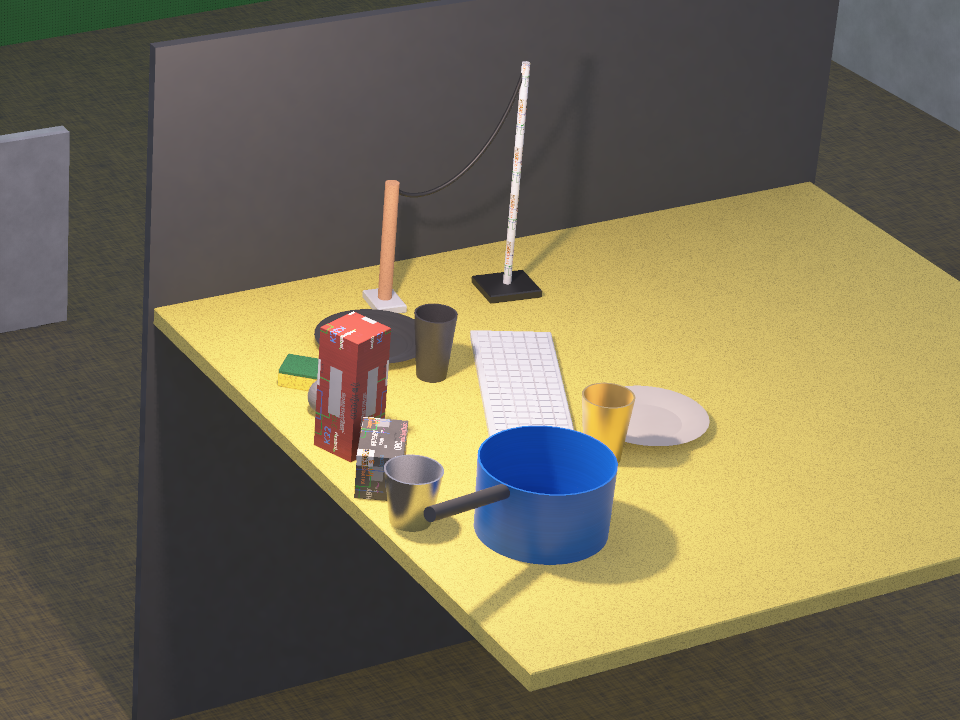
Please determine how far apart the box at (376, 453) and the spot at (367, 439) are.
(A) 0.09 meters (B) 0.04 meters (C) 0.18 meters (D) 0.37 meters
(B)
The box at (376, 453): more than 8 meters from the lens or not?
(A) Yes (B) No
(B)
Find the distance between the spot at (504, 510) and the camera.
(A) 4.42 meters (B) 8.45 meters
(A)
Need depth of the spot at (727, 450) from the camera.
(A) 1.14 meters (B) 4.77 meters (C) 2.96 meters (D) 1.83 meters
(B)
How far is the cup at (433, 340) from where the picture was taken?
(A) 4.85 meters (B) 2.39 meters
(A)
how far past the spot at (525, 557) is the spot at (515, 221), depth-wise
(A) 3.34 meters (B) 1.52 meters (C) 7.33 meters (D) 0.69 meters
(D)
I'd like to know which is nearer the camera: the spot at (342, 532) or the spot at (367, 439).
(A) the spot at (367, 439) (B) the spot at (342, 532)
(A)
